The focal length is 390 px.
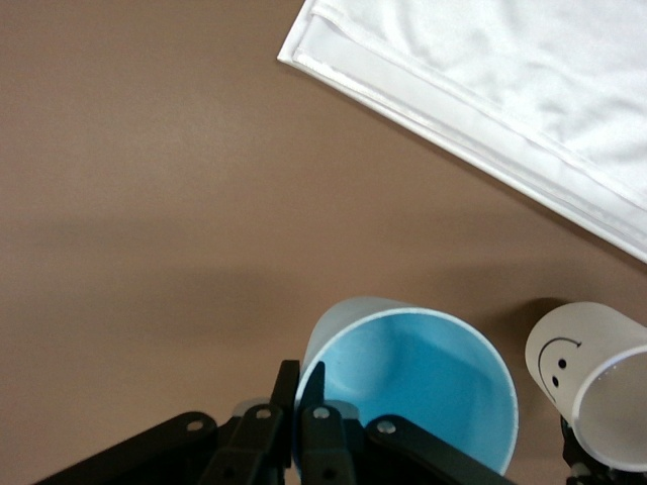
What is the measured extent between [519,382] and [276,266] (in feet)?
0.829

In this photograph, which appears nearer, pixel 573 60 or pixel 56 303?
pixel 573 60

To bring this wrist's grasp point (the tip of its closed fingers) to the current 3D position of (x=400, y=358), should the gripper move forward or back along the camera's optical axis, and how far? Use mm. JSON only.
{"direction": "forward", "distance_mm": 47}

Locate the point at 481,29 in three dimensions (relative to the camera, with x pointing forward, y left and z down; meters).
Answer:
(0.310, -0.124, -0.173)

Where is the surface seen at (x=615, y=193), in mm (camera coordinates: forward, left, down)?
(325, -242, -45)

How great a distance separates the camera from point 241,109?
0.337 meters

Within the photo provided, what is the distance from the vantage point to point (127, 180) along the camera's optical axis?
0.354 meters

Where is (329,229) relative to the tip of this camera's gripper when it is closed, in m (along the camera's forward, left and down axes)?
(0.186, -0.012, -0.077)

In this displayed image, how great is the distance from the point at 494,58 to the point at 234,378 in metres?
0.368

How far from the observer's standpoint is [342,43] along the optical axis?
315 millimetres

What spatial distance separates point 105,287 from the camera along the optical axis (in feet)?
1.229

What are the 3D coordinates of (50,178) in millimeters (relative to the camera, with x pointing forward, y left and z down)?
(359, 256, -63)

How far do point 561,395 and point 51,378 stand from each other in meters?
0.466

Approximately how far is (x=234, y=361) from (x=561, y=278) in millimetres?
312

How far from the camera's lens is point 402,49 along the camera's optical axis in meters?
0.315

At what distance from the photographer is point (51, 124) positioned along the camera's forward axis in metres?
0.350

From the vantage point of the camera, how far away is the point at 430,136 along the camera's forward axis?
32.3 cm

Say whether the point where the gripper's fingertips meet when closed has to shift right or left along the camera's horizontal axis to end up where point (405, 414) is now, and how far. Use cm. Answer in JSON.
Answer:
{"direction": "right", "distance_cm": 4.9}

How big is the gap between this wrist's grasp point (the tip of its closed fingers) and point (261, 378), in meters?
0.233

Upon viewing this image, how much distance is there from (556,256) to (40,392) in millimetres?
520

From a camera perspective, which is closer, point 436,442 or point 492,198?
point 436,442

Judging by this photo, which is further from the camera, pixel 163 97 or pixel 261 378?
pixel 261 378

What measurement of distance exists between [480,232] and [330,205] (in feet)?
0.440

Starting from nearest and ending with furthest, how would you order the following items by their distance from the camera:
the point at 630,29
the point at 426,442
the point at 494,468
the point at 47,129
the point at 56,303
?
the point at 426,442, the point at 494,468, the point at 630,29, the point at 47,129, the point at 56,303

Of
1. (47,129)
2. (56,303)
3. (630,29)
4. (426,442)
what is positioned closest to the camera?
(426,442)

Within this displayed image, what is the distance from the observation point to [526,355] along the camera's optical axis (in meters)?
0.352

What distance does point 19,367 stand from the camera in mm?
397
